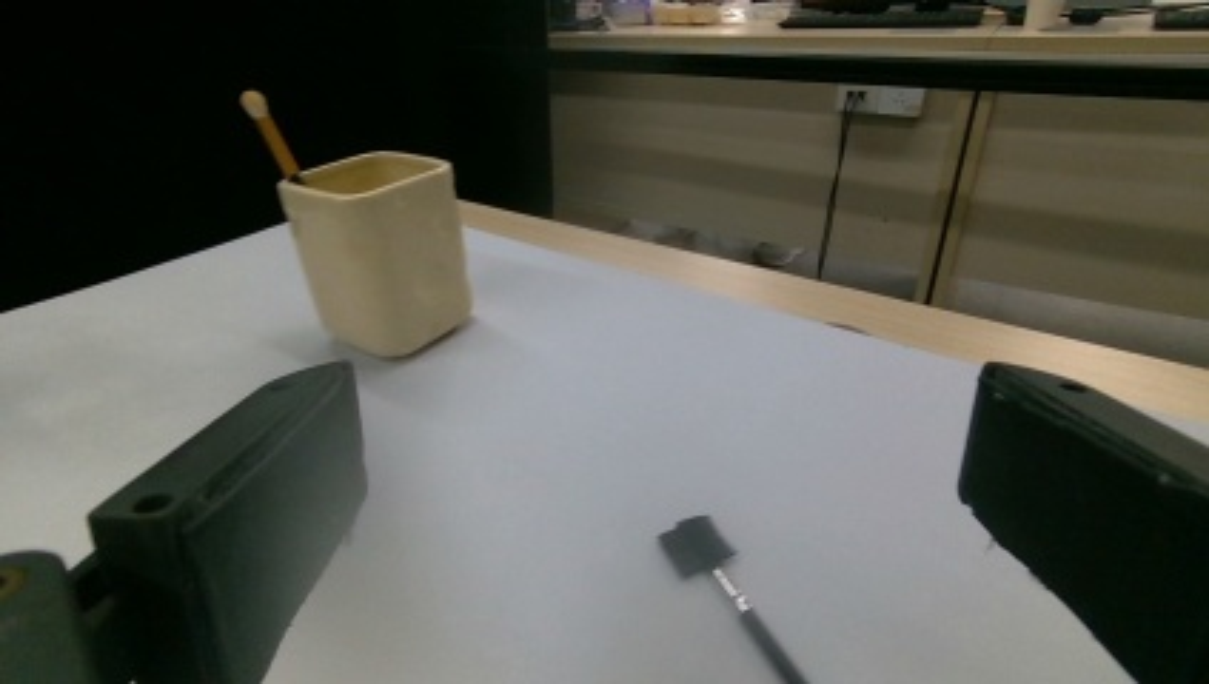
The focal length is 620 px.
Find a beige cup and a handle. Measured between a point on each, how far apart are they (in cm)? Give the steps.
Beige cup: at (372, 206), depth ≈ 34.0 cm
Handle: at (754, 622), depth ≈ 22.3 cm
Difference across the image ≈ 25.3 cm
Depth difference = 34.0 - 22.3 = 11.7 cm
Distance = √(difference across the image² + depth difference²) = √(25.3² + 11.7²) = 27.9 cm
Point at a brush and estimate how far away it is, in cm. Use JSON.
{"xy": [694, 545], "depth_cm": 25.4}
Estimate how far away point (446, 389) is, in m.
0.36
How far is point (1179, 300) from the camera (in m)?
1.17
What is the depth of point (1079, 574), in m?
0.07
